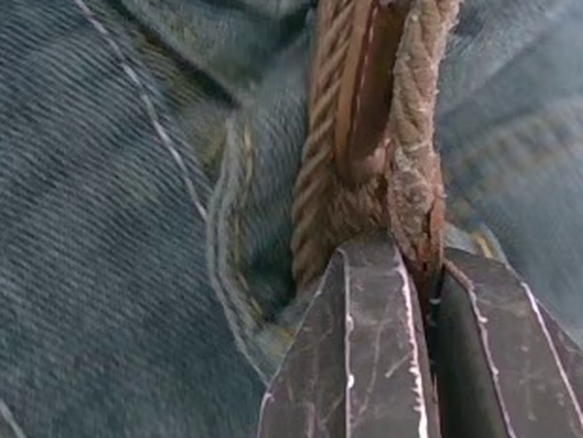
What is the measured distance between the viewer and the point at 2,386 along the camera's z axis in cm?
11.0

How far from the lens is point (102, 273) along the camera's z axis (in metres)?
0.115

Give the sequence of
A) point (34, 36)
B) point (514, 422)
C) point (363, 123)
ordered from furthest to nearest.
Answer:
1. point (34, 36)
2. point (363, 123)
3. point (514, 422)

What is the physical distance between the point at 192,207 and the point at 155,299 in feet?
0.051

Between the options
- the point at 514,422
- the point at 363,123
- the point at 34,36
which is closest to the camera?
the point at 514,422

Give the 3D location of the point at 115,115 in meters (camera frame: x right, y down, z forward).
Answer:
(-0.028, -0.017, 0.120)

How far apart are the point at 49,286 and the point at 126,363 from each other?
0.053 ft

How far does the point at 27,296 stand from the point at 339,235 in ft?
0.153

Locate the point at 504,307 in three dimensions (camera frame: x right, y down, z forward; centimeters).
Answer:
(2.2, 0.9, 7.5)

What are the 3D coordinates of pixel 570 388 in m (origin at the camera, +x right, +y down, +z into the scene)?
(0.026, 0.016, 0.066)

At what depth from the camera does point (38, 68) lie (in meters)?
0.119

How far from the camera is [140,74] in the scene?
12.3 cm

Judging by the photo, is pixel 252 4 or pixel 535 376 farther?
pixel 252 4

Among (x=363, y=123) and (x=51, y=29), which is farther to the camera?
(x=51, y=29)

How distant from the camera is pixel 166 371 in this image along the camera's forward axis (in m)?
0.115

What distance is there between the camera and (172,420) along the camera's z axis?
0.376 ft

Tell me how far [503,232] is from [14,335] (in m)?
0.089

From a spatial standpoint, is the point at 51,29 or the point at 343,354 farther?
the point at 51,29

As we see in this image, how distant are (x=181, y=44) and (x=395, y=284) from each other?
2.50 inches

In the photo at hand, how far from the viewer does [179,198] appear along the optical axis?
0.120m

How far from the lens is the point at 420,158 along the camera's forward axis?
90 millimetres

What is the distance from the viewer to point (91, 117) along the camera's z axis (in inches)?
4.69
